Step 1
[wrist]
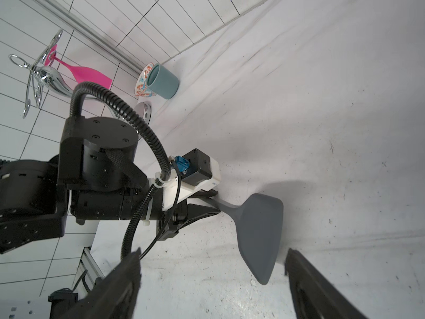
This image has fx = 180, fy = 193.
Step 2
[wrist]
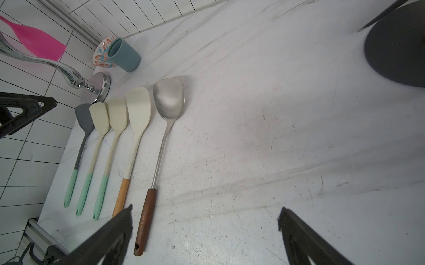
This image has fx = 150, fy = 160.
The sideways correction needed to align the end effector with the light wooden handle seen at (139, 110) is 0.19 meters to the left.
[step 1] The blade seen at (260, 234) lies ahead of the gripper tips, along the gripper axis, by 0.11 meters.
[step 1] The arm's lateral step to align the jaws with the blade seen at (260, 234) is 0.06 meters to the right.
